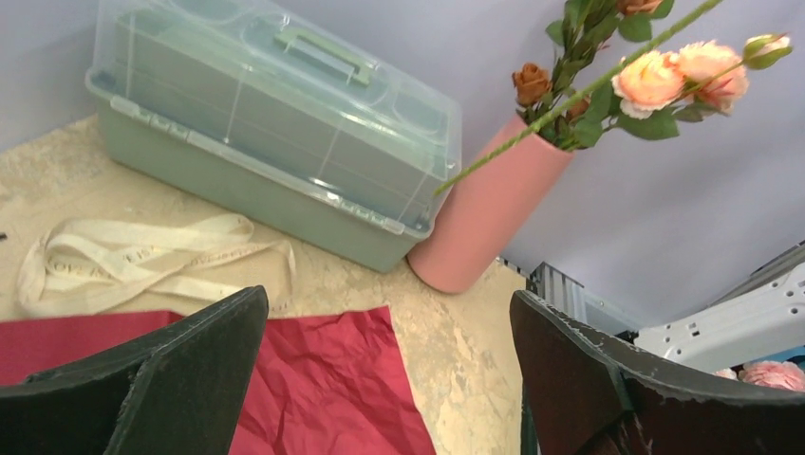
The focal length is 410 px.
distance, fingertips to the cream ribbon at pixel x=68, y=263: 42 cm.
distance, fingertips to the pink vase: 39 cm.
